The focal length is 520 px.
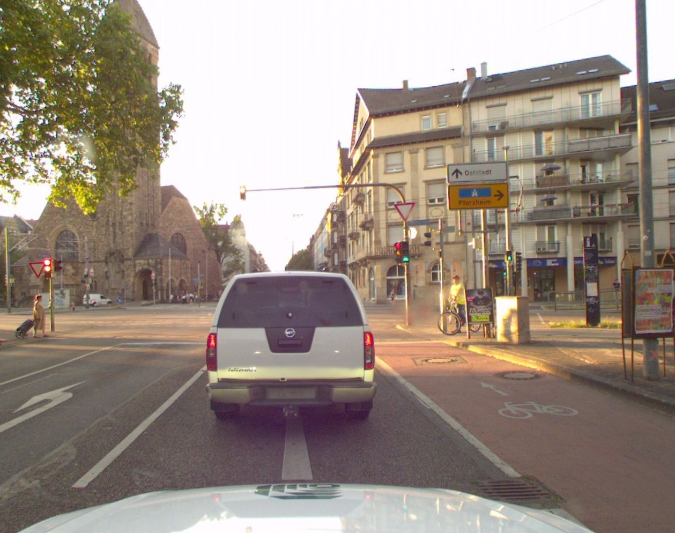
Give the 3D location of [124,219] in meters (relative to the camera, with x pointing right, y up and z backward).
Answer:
(-32.36, 6.87, -75.57)

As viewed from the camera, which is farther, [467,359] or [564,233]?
[564,233]

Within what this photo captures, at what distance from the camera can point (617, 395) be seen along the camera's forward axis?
6.97 meters

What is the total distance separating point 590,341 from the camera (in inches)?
451

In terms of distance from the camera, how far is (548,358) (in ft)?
30.5

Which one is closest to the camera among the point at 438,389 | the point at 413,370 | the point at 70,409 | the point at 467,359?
the point at 70,409

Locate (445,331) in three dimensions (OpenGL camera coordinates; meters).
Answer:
(3.24, -2.00, -16.51)

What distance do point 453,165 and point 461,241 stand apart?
121 feet

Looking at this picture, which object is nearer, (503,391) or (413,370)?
(503,391)

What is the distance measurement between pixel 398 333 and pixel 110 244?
229 ft

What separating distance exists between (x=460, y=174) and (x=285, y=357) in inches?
381

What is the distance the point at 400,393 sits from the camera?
769 cm

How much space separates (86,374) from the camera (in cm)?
955

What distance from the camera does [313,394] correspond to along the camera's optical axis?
5.35 metres

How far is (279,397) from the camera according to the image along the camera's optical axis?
530cm

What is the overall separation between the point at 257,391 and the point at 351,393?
3.18 feet

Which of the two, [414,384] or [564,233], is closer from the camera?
[414,384]

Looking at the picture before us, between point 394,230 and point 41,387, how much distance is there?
45.2 metres

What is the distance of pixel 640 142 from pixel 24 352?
1547 cm

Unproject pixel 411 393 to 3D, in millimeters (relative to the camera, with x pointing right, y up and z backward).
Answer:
(1044, -1864, -7728)

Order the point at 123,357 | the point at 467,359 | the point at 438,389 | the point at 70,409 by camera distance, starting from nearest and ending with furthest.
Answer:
the point at 70,409
the point at 438,389
the point at 467,359
the point at 123,357

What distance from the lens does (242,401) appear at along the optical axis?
5.20 metres

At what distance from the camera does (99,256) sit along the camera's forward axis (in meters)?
76.8
